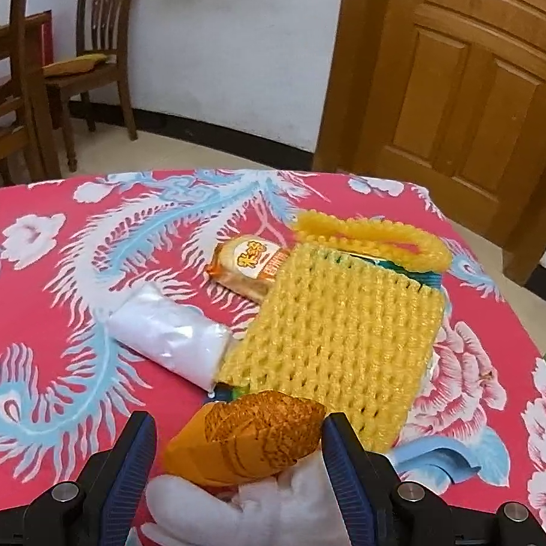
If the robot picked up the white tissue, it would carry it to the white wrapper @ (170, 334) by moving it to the left in the frame.
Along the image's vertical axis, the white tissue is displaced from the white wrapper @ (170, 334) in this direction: down.
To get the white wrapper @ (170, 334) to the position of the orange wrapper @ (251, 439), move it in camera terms 1.5 inches to the right, 1.3 inches down and 2.5 inches back.
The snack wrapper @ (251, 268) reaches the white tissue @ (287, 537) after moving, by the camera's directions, 0.4 inches to the right, 4.2 inches down and 4.5 inches back.
